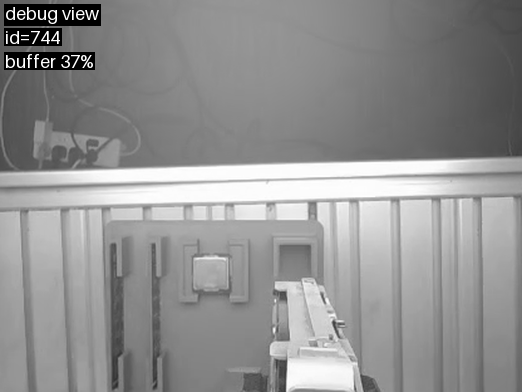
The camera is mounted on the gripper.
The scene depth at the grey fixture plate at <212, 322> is 0.5 m.
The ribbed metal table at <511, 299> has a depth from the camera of 0.5 m.
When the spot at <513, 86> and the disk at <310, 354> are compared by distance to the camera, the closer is the disk at <310, 354>.
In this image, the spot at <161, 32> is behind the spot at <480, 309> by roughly 0.9 m.
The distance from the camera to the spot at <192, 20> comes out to 1.3 m.
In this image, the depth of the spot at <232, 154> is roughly 1.3 m.
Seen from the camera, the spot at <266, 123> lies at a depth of 1.3 m.
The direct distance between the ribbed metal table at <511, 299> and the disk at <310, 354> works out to 0.4 m.
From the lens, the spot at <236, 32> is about 1.3 m away.
